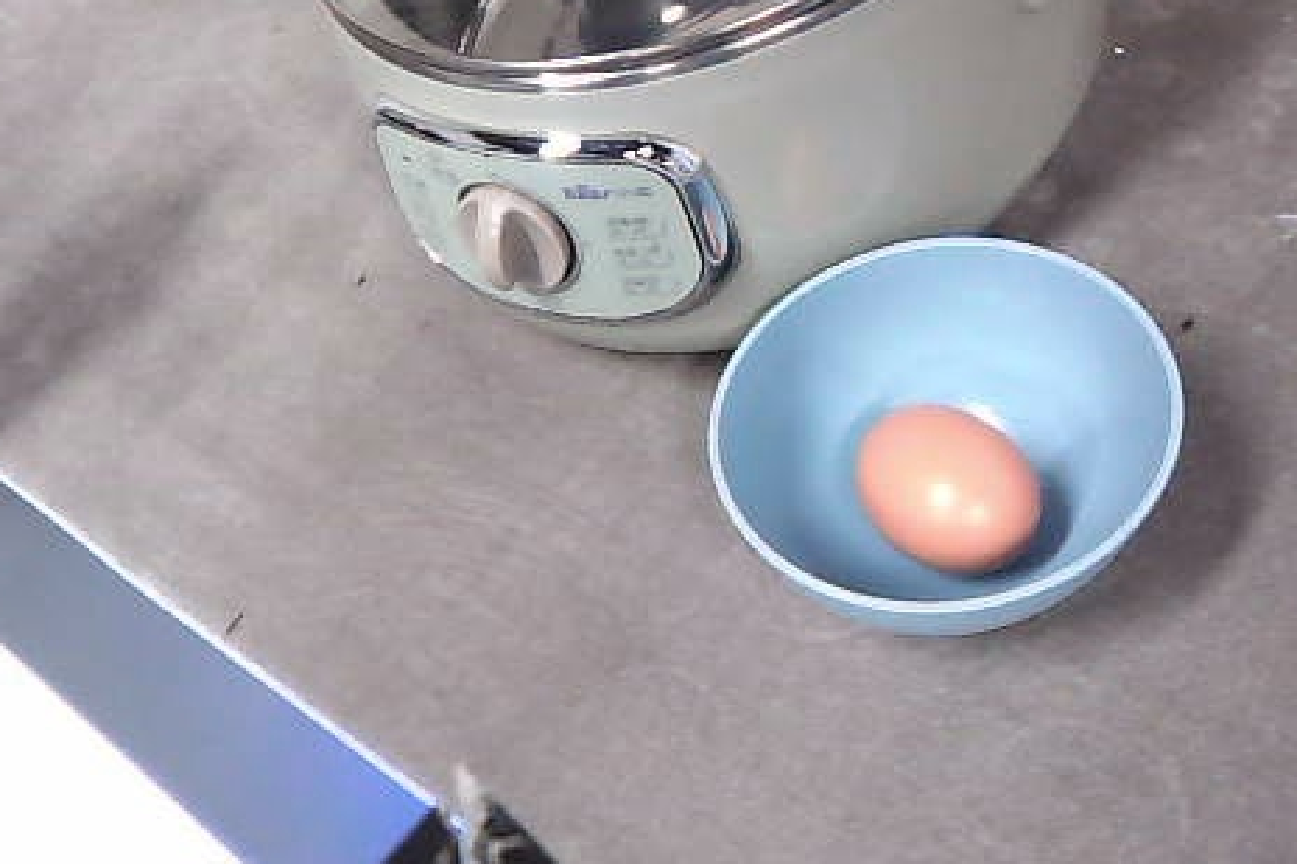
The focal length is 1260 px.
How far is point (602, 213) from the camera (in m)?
0.359
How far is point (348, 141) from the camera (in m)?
0.560
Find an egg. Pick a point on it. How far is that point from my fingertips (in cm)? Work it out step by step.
Where the fingertips would meet: pixel (468, 835), depth ~ 13.4 cm
Egg: pixel (946, 485), depth ~ 35.4 cm
Ahead = object depth - fingertip depth = 35.4 - 13.4 = 22.0 cm
Right of the fingertips ~ 13.3 cm
Down from the fingertips ~ -5.6 cm
Total distance = sqrt(ahead**2 + right**2 + down**2) = sqrt(22.0**2 + 13.3**2 + (-5.6)**2) = 26.3 cm
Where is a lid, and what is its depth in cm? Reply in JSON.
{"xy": [554, 6], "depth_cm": 45.8}
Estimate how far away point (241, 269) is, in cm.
54.4
